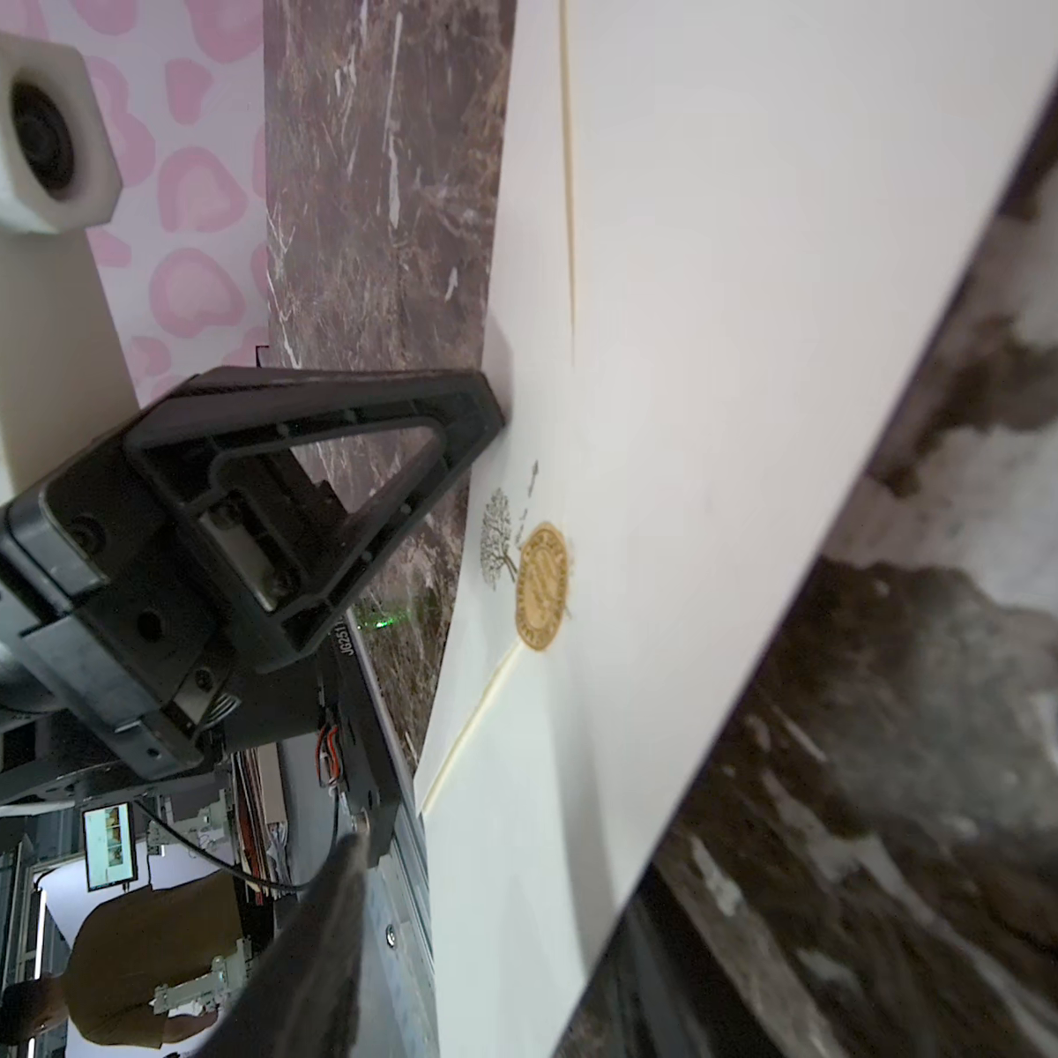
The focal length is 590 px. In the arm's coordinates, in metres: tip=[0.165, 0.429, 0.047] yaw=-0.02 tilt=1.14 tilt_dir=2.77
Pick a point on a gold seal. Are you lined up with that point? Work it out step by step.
Gold seal: at (541, 585)
Where the gripper would land if lowered vertically: (650, 811)
Gap right in the image ≈ -0.036 m
Gap up in the image ≈ 0.032 m
Image right, in the arm's axes = (cos(yaw), sin(yaw)) = (cos(-0.02), sin(-0.02)) = (1.000, -0.020)
Image up, in the arm's axes = (-sin(yaw), cos(yaw)) = (0.020, 1.000)
Move = gap right × image right + gap up × image up = -0.036 × (1.000, -0.020) + 0.032 × (0.020, 1.000) = (-0.035, 0.033) m
Goal = tip + move = (0.165, 0.429) + (-0.035, 0.033) = (0.130, 0.462) m
Length of the move = √((-0.035)² + 0.033²) = 0.048 m
Lined up (within 0.02 m)? 0.048 ≥ 0.02, so no
